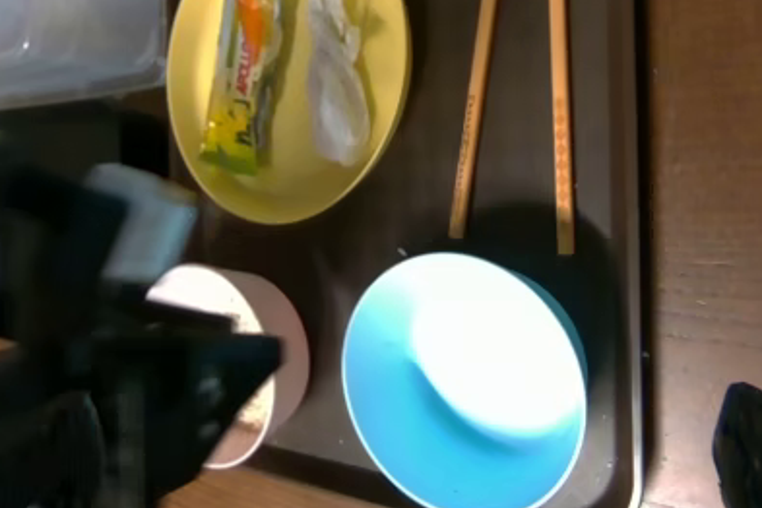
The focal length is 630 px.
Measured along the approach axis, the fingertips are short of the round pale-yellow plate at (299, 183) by 11.0 inches.
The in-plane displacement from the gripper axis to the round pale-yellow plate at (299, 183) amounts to 2.3 inches to the left and 2.7 inches down.
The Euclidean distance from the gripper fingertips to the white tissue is 10.4 inches.
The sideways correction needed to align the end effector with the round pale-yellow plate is 2.3 inches to the left.
